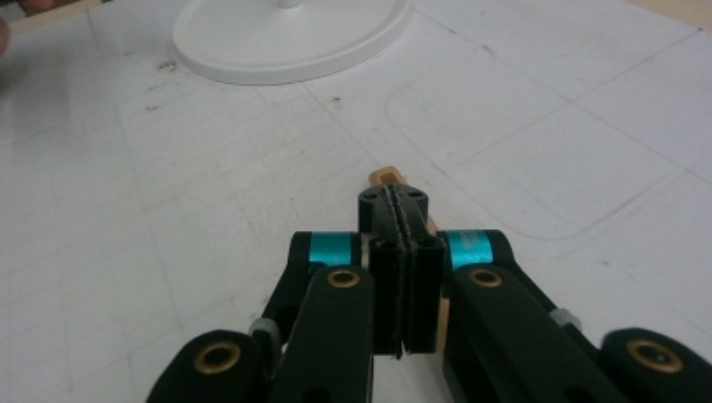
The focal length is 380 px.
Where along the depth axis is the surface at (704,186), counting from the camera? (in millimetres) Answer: 185
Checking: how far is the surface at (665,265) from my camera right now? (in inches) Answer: 6.4
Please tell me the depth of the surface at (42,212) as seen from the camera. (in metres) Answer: 0.221
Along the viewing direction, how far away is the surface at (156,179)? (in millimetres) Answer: 228
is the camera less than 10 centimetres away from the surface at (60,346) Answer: No
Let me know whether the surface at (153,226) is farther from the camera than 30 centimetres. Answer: No
